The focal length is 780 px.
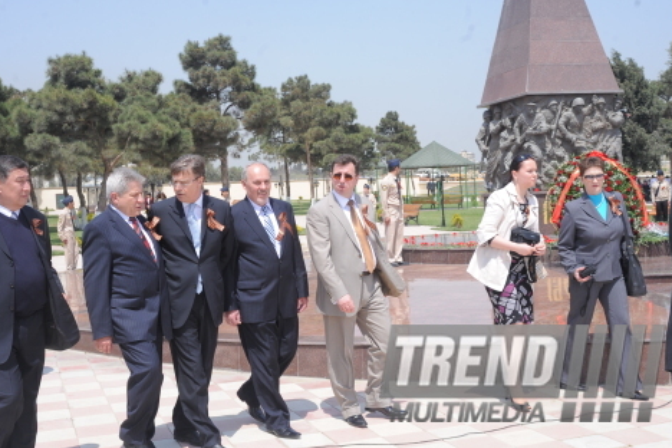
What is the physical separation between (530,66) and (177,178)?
10.6 m

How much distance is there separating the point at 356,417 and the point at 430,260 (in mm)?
8452

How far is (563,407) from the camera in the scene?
17.0 feet

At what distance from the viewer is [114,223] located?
13.9 feet

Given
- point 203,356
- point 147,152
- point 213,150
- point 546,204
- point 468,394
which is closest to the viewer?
point 203,356

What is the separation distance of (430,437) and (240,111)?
4126 centimetres

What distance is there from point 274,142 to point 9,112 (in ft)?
60.3

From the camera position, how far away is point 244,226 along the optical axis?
483 cm

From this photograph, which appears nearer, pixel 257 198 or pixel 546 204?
pixel 257 198

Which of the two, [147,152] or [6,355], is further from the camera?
[147,152]

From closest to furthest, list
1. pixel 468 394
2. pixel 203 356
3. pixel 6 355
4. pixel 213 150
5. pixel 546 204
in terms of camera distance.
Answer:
pixel 6 355 < pixel 203 356 < pixel 468 394 < pixel 546 204 < pixel 213 150

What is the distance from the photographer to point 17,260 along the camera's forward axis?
3.99 m

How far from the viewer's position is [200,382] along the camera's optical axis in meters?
4.47

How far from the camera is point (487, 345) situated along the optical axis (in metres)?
6.08

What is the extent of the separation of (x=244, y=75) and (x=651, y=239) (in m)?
34.9

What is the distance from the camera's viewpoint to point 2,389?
3.85 metres

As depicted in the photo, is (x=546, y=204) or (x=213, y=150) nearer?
(x=546, y=204)

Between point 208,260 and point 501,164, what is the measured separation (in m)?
10.8

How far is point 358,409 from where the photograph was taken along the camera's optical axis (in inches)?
196

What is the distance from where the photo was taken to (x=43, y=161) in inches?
1176

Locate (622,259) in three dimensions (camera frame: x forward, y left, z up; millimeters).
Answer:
(5336, -1951, -239)

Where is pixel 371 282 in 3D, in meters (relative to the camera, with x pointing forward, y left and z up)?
(5.00, -0.23, -0.37)

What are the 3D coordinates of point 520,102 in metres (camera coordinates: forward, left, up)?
(14.06, -3.32, 2.18)
